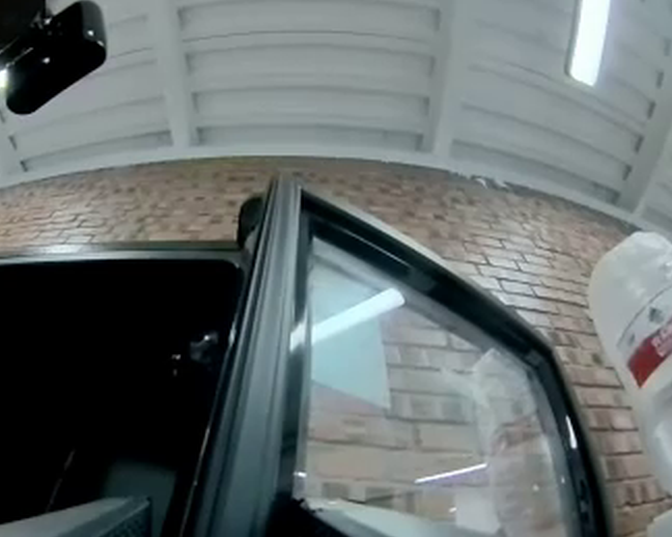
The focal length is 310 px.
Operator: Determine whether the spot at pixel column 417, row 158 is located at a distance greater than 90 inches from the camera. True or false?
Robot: false
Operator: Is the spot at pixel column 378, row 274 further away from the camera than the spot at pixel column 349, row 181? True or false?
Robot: false
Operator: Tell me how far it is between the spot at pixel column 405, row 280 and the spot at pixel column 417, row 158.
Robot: 63.8 inches
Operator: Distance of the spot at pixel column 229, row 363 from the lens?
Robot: 4.2 inches
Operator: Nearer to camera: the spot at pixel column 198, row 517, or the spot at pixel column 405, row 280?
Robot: the spot at pixel column 198, row 517
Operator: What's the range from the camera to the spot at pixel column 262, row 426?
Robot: 3.8 inches
